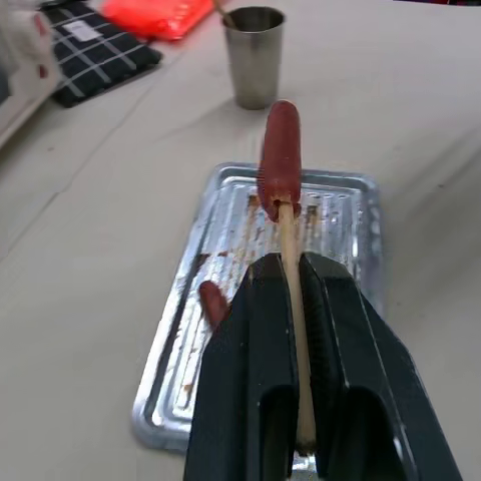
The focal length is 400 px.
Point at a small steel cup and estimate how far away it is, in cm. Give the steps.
Location: (253, 57)
Edges: (228, 55), (280, 59)
Apparent span = sqrt((280 - 228)^2 + (59 - 55)^2) = 52 px
True span: about 5.1 cm
Depth = focal length * true span / apparent span = 400 * 5.1 / 52 = 39.2 cm
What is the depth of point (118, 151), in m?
0.374
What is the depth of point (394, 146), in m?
0.367
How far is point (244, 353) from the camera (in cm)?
6.5
